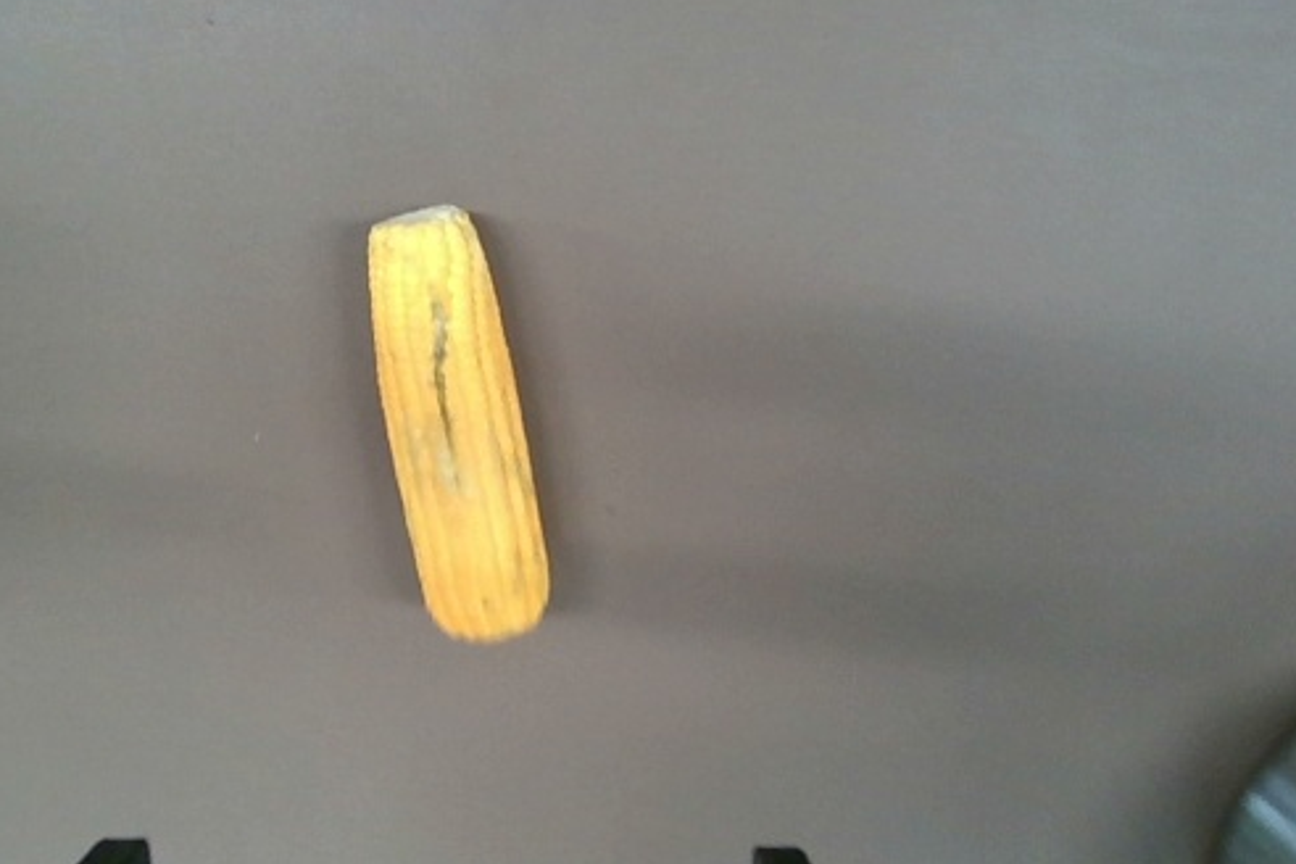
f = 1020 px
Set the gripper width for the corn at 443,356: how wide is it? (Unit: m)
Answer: Around 0.045 metres across.
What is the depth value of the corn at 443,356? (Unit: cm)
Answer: It's 33.8 centimetres away.
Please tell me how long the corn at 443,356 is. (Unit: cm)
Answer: Around 15.2 centimetres long.
